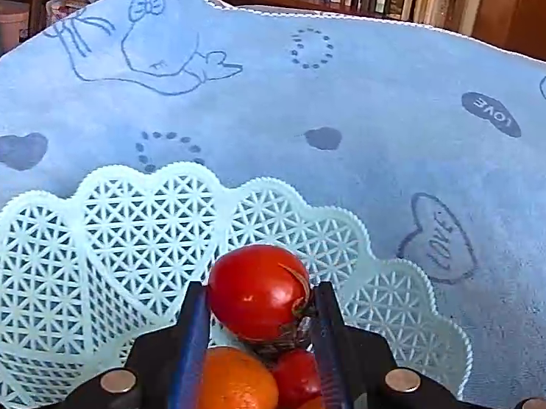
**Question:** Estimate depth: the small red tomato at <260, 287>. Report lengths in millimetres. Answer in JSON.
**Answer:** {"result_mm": 114}

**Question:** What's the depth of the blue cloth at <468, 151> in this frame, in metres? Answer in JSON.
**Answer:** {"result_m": 0.37}

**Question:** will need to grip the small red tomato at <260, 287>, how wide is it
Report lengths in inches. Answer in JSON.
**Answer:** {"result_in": 1}

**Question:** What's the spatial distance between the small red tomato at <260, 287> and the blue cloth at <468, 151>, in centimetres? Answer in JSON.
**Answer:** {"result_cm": 32}

